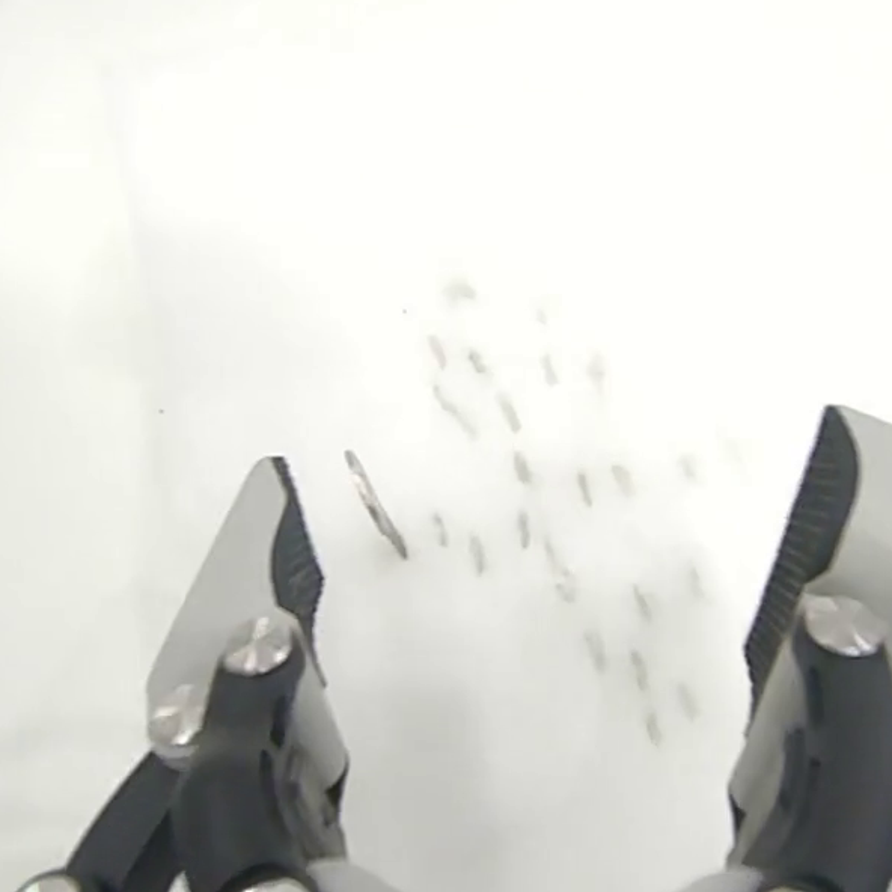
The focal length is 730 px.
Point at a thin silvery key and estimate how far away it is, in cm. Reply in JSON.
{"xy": [375, 504], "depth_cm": 16.6}
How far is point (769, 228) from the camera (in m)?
0.199
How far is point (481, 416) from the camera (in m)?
0.175
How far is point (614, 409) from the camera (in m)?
0.178
